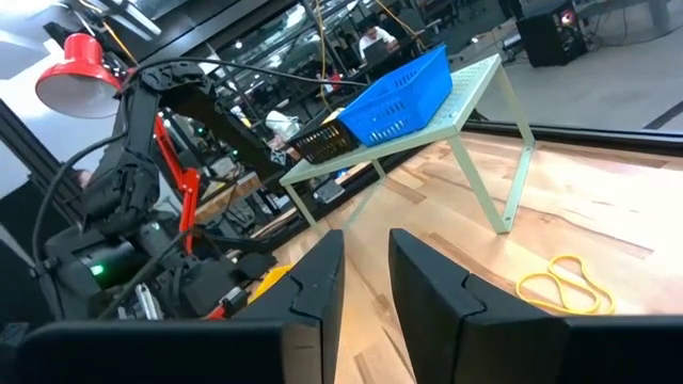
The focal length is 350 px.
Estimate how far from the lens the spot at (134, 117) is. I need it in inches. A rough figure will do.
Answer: I'd say 17 in.
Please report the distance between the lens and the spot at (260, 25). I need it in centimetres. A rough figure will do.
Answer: It's about 363 cm away.
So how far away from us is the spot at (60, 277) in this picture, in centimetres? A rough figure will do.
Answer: I'd say 32 cm.
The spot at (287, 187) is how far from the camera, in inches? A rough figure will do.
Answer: Roughly 26 in from the viewpoint.
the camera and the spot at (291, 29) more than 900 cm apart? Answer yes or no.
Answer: no
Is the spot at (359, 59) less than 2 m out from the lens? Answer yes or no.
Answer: no
